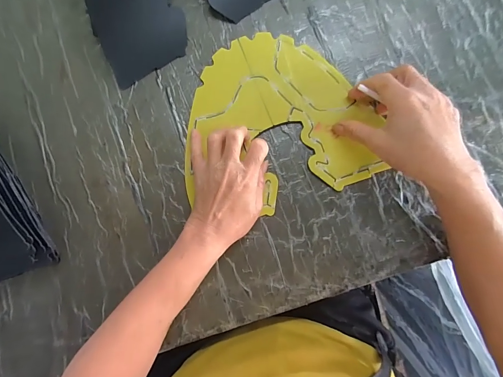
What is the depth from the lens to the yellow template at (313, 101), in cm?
36.2
